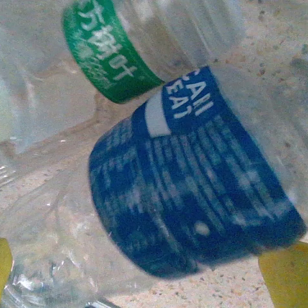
what correction lines the end effector up with the dark-blue-labelled bottle at pixel (200, 199)? horizontal and vertical
Use cm. Reply in plain English. -> To point right at the dark-blue-labelled bottle at pixel (200, 199), I need to shift 1.6 cm to the right and 3.6 cm up.
Please report the distance between the lens and the dark-blue-labelled bottle at pixel (200, 199). Use cm. Reply in plain English. -> The dark-blue-labelled bottle at pixel (200, 199) sits 6.1 cm from the camera.
